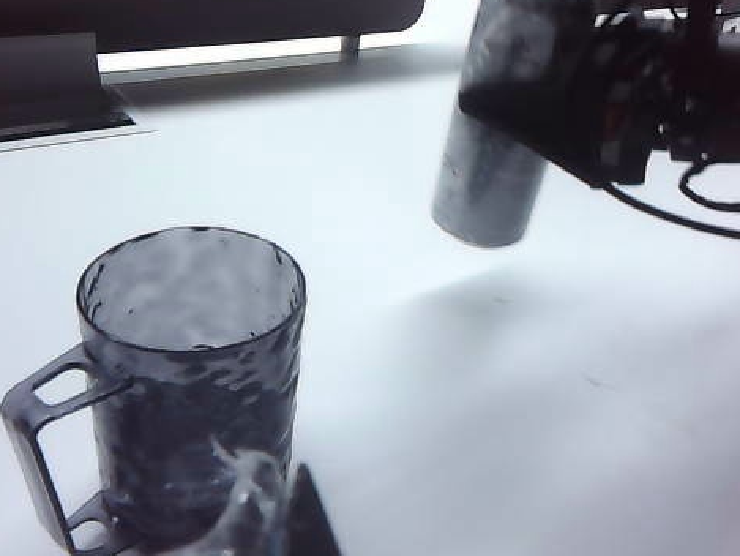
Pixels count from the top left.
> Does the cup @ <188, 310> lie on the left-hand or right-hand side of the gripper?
left
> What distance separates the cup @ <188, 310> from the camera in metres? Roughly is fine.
approximately 0.29 meters
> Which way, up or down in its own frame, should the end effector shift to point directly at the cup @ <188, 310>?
down
